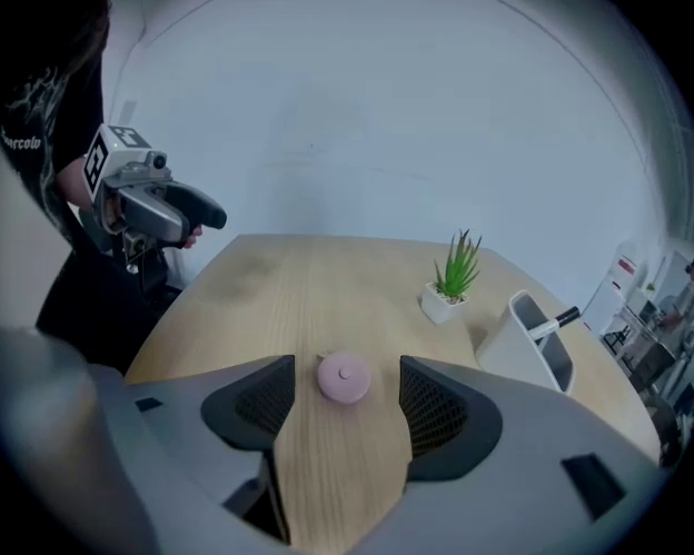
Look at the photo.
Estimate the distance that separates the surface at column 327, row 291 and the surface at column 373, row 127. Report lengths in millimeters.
Around 636 mm, point to point.

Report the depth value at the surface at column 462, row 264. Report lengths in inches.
About 7.9 in from the camera.

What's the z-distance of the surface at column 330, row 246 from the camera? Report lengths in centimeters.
I'd say 43.2 cm.

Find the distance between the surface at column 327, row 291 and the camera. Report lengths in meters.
Around 0.277 m.

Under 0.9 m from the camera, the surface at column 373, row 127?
yes

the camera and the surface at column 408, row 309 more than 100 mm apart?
yes

